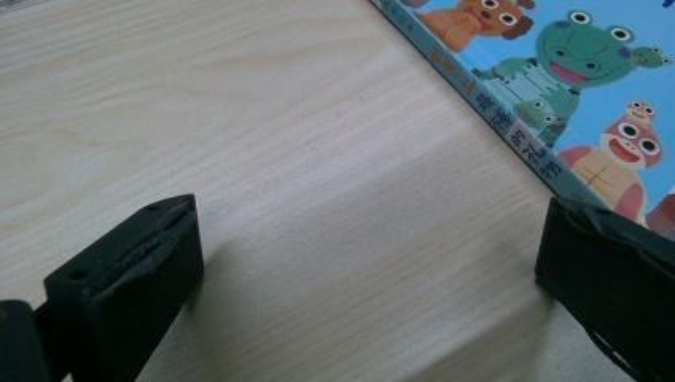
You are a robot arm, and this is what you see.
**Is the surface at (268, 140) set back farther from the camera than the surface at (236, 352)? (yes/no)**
Yes

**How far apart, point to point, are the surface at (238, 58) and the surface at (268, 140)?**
4.2 centimeters

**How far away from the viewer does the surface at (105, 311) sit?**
5.4 centimeters

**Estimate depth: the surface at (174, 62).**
13.4 centimeters

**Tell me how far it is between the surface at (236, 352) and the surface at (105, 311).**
4.4 centimeters

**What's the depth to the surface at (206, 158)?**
11.5 centimeters

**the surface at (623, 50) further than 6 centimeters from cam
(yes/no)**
Yes

